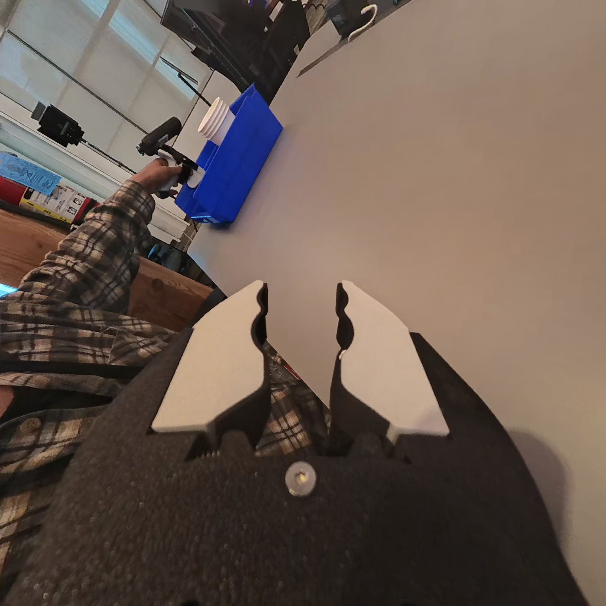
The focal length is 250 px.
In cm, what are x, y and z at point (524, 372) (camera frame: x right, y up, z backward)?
(12.7, -4.0, -14.7)

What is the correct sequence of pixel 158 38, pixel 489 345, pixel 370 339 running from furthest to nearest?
pixel 158 38 → pixel 489 345 → pixel 370 339

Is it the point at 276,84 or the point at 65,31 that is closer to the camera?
the point at 276,84

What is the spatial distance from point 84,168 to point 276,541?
5336mm

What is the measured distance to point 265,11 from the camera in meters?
1.966

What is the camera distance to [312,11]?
3946 millimetres

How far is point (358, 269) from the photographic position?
0.877ft

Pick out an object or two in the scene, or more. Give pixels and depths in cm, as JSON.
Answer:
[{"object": "pale table", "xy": [442, 196], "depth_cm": 23.0}, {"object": "blue bin", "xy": [233, 164], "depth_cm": 57.5}]

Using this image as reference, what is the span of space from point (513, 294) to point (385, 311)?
4.69 inches

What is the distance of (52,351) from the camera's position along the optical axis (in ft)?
0.963

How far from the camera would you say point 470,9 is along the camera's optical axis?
30.4cm

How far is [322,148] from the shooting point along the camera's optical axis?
1.425 ft

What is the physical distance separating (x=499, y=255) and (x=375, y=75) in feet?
1.294

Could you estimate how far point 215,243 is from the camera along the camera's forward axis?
634 mm

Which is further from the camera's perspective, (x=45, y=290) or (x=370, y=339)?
(x=45, y=290)

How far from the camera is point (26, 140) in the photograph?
3402 mm

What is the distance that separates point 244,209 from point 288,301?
35.5 centimetres

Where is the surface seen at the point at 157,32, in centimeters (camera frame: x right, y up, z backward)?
(-217.8, 405.6, -381.1)
